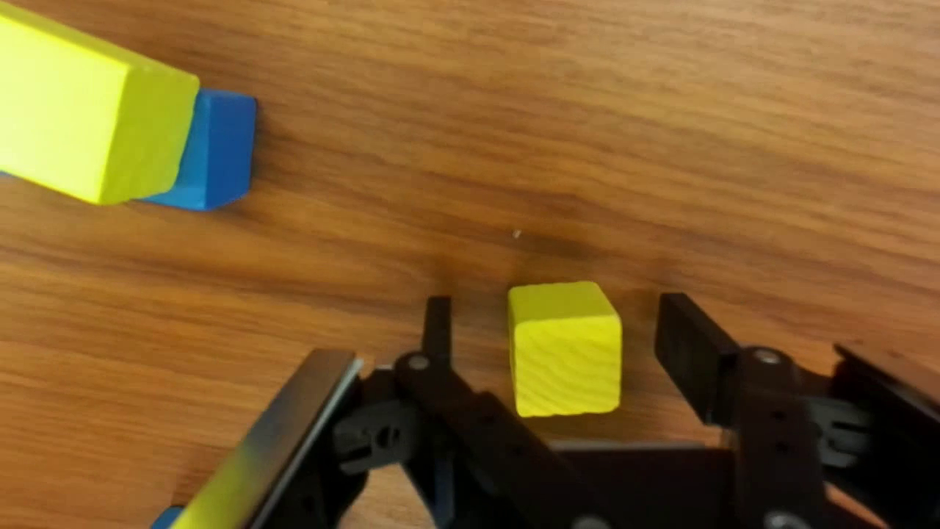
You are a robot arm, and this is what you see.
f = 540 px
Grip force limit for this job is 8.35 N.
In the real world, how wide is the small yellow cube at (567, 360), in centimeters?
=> 3.0cm
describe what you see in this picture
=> A black gripper is open around a small yellow block on a brown wood-grain surface, with a larger-looking yellow block and a blue one at the upper left.
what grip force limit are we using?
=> 8.35 N
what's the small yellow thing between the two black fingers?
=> It's a small yellow cube-shaped block.
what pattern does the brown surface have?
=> streaky wood grain
